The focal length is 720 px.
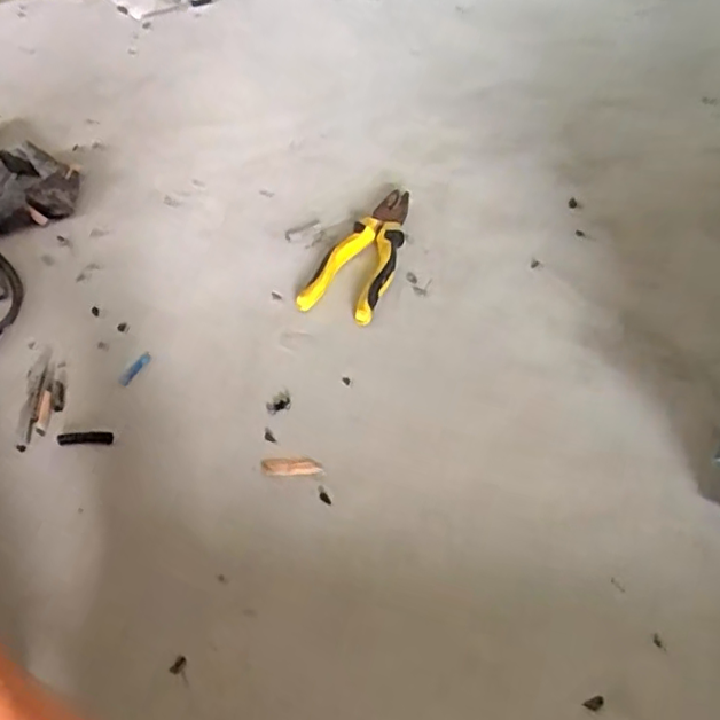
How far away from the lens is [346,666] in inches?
16.56

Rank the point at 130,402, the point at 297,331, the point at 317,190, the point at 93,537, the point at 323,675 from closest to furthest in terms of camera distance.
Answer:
the point at 323,675
the point at 93,537
the point at 130,402
the point at 297,331
the point at 317,190

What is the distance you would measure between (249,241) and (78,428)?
0.26 meters

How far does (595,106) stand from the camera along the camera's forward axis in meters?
0.90

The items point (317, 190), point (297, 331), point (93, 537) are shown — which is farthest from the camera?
point (317, 190)

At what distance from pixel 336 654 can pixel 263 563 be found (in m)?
0.08

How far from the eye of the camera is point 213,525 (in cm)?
48.9

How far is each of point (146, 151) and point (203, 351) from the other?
331mm

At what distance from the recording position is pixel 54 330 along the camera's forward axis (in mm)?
618

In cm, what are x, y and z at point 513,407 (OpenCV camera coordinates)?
(11.8, 3.7, 56.4)

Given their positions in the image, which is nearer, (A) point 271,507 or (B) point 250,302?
(A) point 271,507

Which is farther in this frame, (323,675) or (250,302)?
(250,302)

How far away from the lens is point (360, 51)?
98.9cm

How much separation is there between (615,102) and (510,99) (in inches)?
5.05

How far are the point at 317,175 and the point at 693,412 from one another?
1.433 ft

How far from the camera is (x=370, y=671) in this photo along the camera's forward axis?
41.9 centimetres

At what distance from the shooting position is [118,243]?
705mm

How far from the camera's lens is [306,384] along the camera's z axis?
1.890 ft

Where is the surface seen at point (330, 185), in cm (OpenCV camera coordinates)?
(-3.2, -18.8, 76.7)

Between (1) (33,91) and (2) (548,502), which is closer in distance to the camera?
(2) (548,502)

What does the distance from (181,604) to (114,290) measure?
32.6cm

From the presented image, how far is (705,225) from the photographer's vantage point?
72.4 centimetres

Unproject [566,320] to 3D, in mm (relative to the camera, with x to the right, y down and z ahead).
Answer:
(178, -34, 626)
